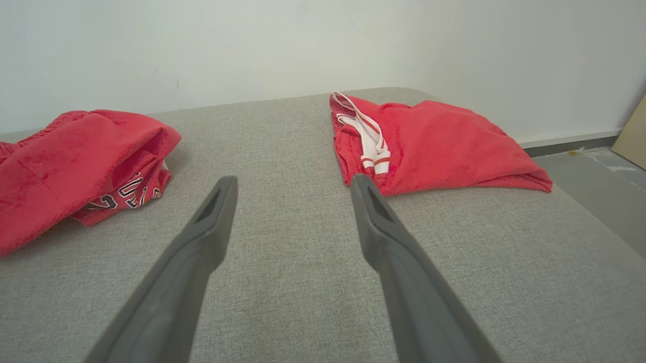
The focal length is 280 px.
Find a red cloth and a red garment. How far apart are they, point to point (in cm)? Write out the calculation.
Red cloth: at (9, 188), depth: about 22.0 cm
Red garment: at (427, 146), depth: about 28.1 cm
Difference across the image: about 36.3 cm
Depth difference = 28.1 - 22.0 = 6.1 cm
Total distance = sqrt(difference across the image^2 + depth difference^2) = sqrt(36.3^2 + 6.1^2) = 36.8 cm
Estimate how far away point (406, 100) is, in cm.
46.7
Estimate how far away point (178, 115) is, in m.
0.439
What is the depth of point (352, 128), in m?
0.324
